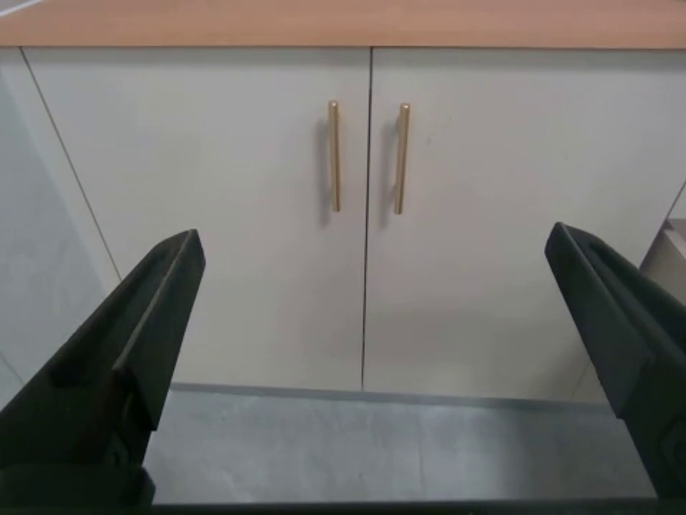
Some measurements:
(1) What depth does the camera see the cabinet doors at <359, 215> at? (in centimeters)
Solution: About 66.2 cm.
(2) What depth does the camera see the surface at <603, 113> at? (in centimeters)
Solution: About 54.0 cm.
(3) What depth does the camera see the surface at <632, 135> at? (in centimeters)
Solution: About 55.6 cm.
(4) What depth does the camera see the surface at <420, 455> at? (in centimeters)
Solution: About 97.3 cm.
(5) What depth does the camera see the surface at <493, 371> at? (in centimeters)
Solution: About 88.7 cm.
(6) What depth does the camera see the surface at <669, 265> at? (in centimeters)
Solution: About 64.5 cm.
